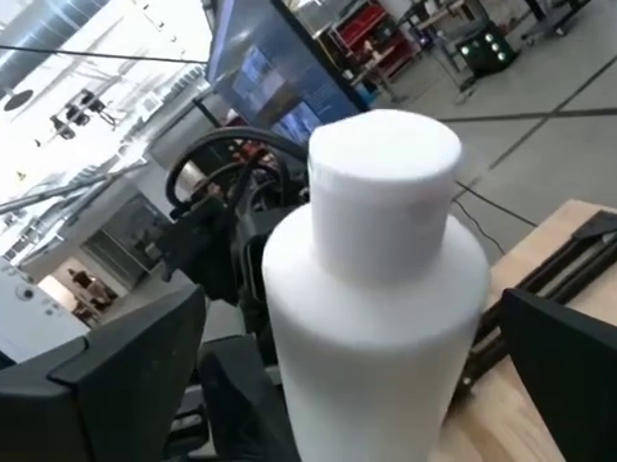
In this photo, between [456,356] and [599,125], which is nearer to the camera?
[456,356]

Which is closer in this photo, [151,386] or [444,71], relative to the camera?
[151,386]

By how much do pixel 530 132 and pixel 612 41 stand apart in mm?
1065

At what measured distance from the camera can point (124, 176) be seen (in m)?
4.52

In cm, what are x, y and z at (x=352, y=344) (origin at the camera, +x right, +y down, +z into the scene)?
(0.8, 2.0, 7.4)

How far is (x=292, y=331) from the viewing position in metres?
0.08

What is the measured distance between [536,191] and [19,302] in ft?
13.61

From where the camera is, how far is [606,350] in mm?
72

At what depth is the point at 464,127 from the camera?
12.816 ft

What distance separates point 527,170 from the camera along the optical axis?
8.499 ft

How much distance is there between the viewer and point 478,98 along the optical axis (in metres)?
4.25

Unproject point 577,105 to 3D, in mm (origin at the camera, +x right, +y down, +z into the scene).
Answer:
(1817, -845, 2765)

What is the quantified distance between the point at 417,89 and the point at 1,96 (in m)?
4.71

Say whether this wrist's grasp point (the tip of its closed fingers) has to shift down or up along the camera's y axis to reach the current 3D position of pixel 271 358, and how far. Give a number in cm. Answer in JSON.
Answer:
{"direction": "down", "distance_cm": 4.9}

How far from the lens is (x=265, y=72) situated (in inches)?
36.64

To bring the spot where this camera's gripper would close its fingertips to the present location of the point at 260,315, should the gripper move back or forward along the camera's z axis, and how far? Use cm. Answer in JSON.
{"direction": "forward", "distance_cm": 13.3}

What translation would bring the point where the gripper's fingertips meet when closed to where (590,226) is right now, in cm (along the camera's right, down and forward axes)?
(41.6, -2.6, 51.2)

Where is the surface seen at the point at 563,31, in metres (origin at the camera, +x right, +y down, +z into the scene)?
(2.505, -1.961, 4.025)

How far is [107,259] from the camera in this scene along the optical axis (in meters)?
4.63

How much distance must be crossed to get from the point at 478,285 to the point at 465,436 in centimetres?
54.2

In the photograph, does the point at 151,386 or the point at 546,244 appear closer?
the point at 151,386

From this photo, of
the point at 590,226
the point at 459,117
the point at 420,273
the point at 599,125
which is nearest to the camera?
the point at 420,273

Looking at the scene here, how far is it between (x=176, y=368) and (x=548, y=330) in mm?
80

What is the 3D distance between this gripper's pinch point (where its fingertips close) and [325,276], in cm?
3.3

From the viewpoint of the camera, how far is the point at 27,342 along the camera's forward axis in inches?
140.39

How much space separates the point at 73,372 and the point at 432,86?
235.31 inches

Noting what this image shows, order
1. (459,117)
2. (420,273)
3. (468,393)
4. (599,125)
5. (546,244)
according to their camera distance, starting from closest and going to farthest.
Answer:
1. (420,273)
2. (468,393)
3. (546,244)
4. (599,125)
5. (459,117)
